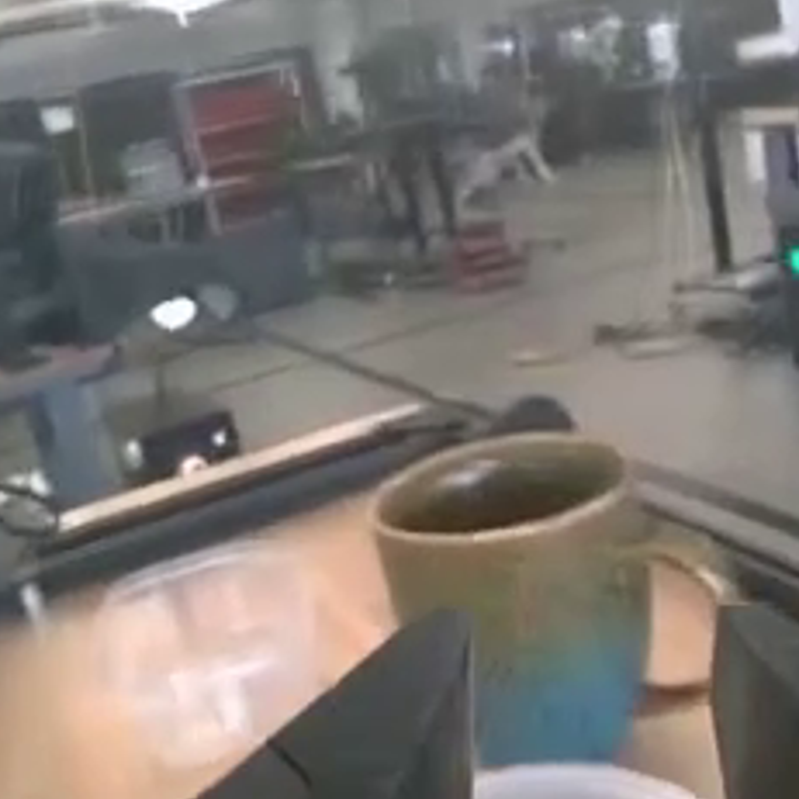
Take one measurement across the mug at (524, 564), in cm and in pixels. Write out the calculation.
True size ≈ 13.7 cm
Edge pixels: (464, 448), (622, 752)
Size in the image = √((622 − 464)² + (752 − 448)²) = 343 px
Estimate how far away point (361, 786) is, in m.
0.068
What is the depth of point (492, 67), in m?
4.318
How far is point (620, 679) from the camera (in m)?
0.411
